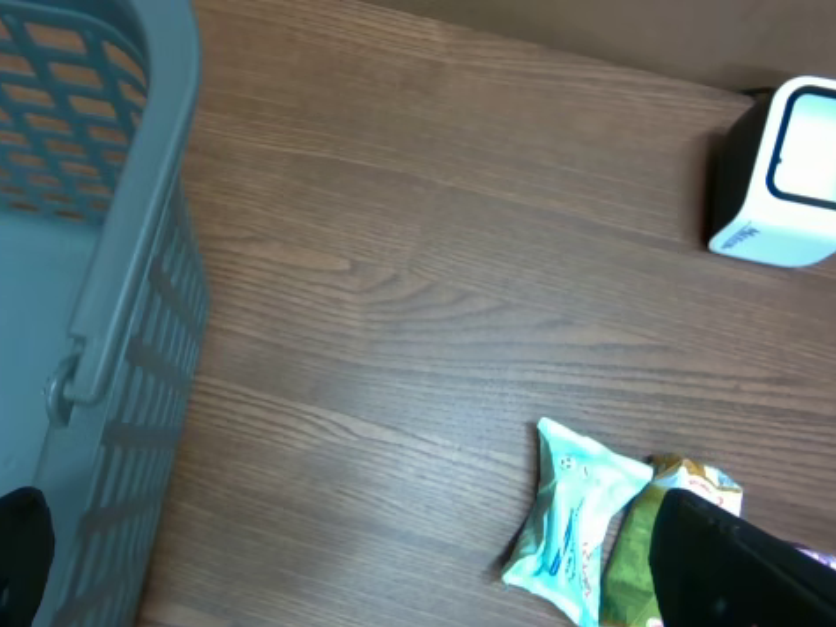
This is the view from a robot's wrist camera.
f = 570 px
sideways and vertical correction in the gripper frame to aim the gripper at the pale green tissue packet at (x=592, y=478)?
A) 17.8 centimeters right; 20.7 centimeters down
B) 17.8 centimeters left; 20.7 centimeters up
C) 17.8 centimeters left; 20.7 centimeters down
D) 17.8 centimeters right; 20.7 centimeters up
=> A) 17.8 centimeters right; 20.7 centimeters down
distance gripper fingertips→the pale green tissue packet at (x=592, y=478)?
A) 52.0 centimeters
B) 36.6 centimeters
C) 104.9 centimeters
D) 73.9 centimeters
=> B) 36.6 centimeters
